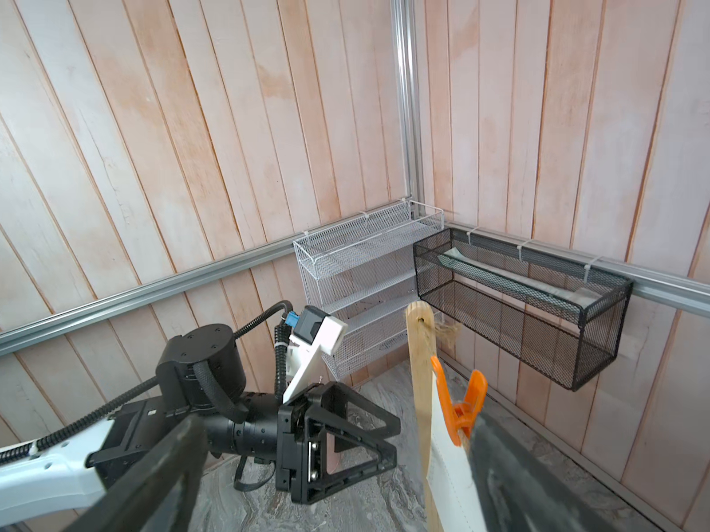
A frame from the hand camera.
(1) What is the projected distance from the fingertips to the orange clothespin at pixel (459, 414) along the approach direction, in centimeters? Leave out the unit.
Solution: 8.5
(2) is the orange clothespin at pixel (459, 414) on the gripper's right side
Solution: Yes.
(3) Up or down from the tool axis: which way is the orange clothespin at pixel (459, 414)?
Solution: down
